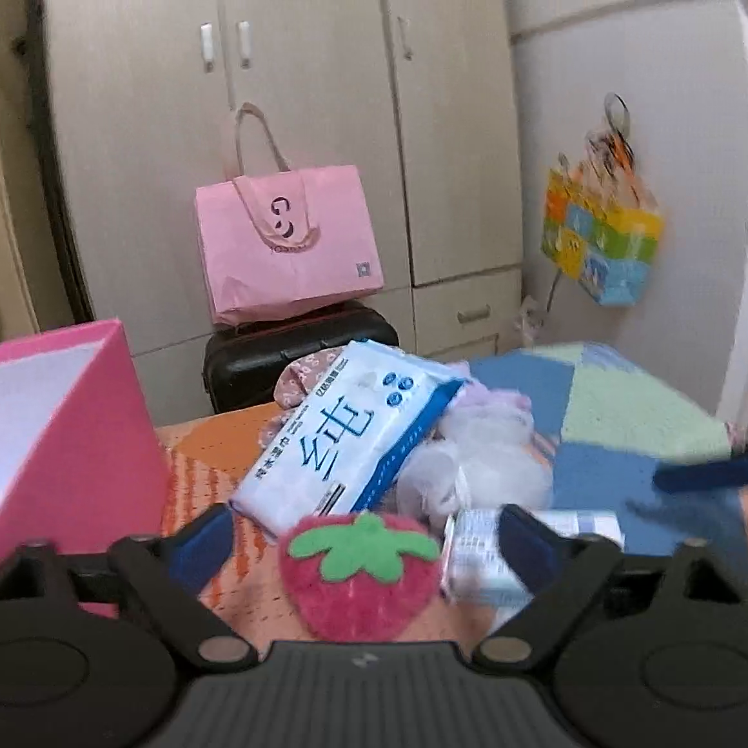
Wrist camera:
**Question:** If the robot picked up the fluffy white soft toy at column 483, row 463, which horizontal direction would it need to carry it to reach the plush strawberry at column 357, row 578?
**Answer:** left

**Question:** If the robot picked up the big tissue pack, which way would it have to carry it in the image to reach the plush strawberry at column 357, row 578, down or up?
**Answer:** down

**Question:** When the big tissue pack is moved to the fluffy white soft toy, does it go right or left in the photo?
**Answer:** right

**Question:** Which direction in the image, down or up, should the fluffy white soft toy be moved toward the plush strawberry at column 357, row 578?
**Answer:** down

